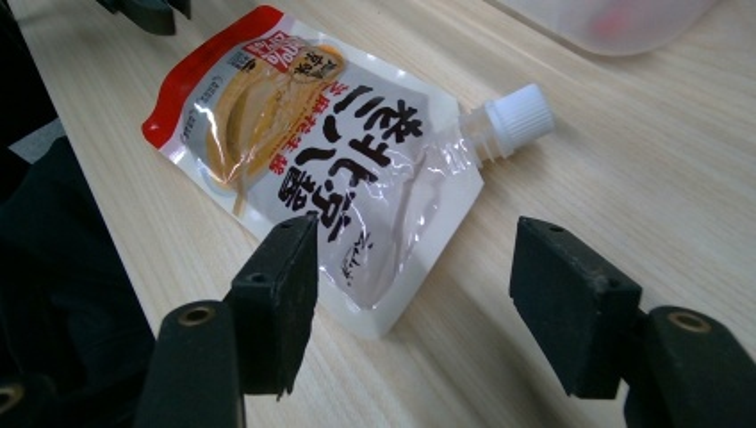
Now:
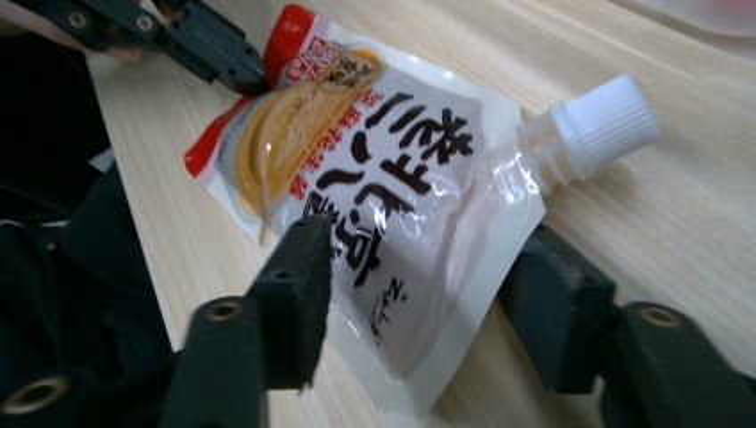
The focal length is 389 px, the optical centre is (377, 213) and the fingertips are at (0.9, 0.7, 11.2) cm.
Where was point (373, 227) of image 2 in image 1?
[344, 193]
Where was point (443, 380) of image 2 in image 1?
[400, 306]
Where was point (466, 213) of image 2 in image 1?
[418, 180]
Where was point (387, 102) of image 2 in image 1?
[352, 92]
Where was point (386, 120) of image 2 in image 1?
[351, 107]
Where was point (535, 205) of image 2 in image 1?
[474, 176]
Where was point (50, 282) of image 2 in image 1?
out of view
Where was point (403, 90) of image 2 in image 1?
[364, 83]
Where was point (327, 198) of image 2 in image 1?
[304, 172]
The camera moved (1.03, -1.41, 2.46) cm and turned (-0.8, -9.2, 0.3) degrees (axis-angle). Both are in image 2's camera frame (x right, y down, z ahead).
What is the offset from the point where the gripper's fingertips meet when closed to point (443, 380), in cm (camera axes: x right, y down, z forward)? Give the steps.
Match in image 1: (400, 306)
Lens distortion: small
With the camera's turn undone = (400, 306) rotated by (0.8, 9.2, -0.3) degrees = (464, 302)
Disparity in y = 302 - 380 = -78 px
Pixels from centre = 302 - 213 = 89 px
Depth = (focal length · move down - pixels from centre · move ahead) / disparity = (389 · (-1.41) - 89 · 2.46) / (-78) = (-548.49 - 218.94) / (-78) = -767.43 / (-78) = 9.8 cm
Right of the camera = (x - centre x) · depth / focal length = (443 - 377) · 9.8 / 389 = 1.7 cm
Down from the camera = (y - centre y) · depth / focal length = (380 - 213) · 9.8 / 389 = 4.2 cm
Offset = (right, down, depth) - fingertips = (1.7, 4.2, 9.8) - (0.9, 0.7, 11.2) = (0.8, 3.5, -1.4) cm
Between the fingers? no
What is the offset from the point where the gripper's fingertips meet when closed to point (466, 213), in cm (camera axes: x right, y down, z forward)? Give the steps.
Match in image 1: (418, 180)
Lens distortion: small
With the camera's turn undone = (418, 180) rotated by (0.8, 9.2, -0.3) degrees = (483, 173)
Disparity in y = 173 - 213 = -40 px
Pixels from centre = 173 - 213 = -40 px
Depth = (focal length · move down - pixels from centre · move ahead) / disparity = (389 · (-1.41) - (-40) · 2.46) / (-40) = (-548.49 - (-98.4)) / (-40) = -450.09 / (-40) = 11.3 cm
Right of the camera = (x - centre x) · depth / focal length = (466 - 377) · 11.3 / 389 = 2.6 cm
Down from the camera = (y - centre y) · depth / focal length = (213 - 213) · 11.3 / 389 = 0.0 cm
Offset = (right, down, depth) - fingertips = (2.6, 0.0, 11.3) - (0.9, 0.7, 11.2) = (1.7, -0.7, 0.1) cm
Between the fingers? yes
